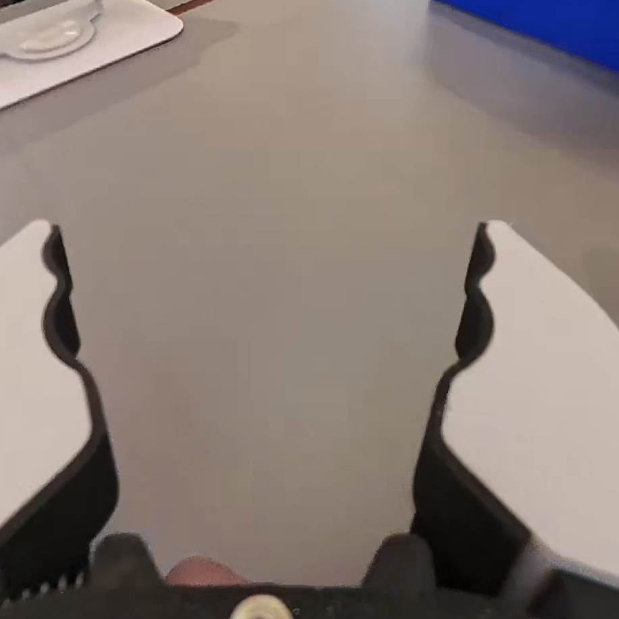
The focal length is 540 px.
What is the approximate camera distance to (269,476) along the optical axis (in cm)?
23.6

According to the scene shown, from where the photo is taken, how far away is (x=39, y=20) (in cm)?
51.6

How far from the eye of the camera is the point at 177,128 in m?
0.395

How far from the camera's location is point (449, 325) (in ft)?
0.919

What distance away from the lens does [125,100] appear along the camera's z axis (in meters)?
0.423

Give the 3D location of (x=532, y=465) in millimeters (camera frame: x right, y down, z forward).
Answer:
(27, 19, 73)

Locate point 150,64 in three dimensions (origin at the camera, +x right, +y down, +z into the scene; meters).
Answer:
(-0.145, -0.223, 0.460)

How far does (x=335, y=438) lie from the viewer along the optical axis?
0.246m

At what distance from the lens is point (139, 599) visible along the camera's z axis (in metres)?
0.053

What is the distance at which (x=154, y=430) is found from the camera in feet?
0.819

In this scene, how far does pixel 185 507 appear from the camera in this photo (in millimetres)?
229

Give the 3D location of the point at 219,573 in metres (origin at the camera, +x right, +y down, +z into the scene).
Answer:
(-0.035, 0.095, 0.210)
